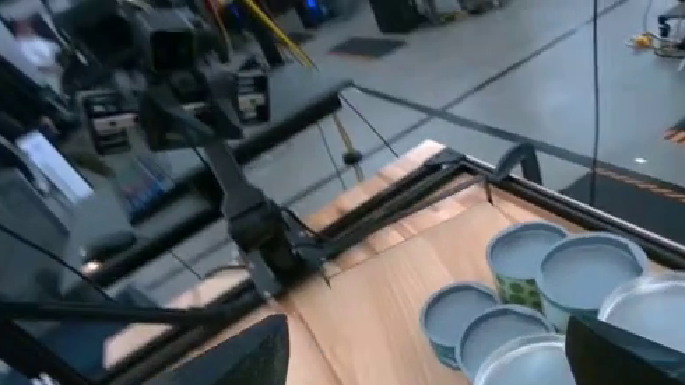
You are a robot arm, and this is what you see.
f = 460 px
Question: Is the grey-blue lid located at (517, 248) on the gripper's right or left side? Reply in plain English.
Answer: The side of the gripper that the grey-blue lid located at (517, 248) is on is the right.

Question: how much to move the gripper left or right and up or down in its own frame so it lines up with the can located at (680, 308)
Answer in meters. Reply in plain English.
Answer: The sideways and vertical offset from the gripper's axis to the can located at (680, 308) is 0.131 meters to the right and 0.048 meters down.

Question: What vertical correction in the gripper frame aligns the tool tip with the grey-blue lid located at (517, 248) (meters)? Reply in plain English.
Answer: The TCP, moving up or down in the tool frame to center on the grey-blue lid located at (517, 248), needs to go 0.065 meters down.

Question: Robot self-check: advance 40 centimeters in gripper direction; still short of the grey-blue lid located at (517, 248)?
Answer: no

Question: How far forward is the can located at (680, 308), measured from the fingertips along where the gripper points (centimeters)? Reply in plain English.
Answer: Counting only the direction the gripper points, the can located at (680, 308) is ahead of the jaw tips by 10.3 centimeters.

